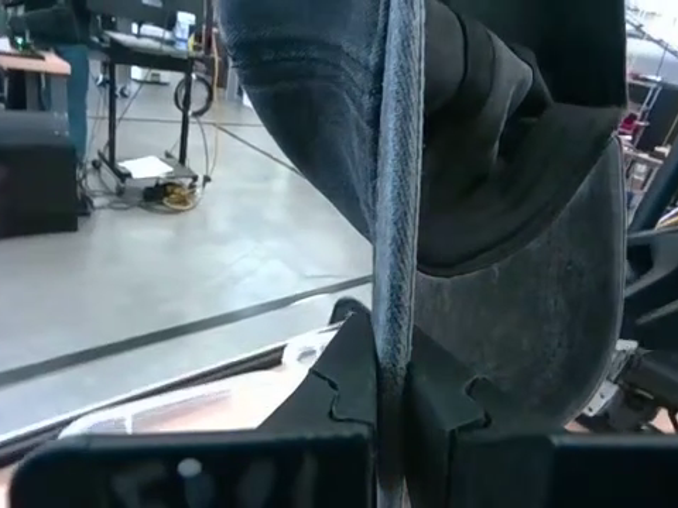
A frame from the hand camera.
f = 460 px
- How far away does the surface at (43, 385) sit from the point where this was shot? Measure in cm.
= 145.1
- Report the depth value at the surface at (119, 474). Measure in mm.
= 36
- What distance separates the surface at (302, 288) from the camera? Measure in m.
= 2.493
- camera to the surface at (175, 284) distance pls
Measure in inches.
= 85.4
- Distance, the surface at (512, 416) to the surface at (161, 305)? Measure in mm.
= 2097
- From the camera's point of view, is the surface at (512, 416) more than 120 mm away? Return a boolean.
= false
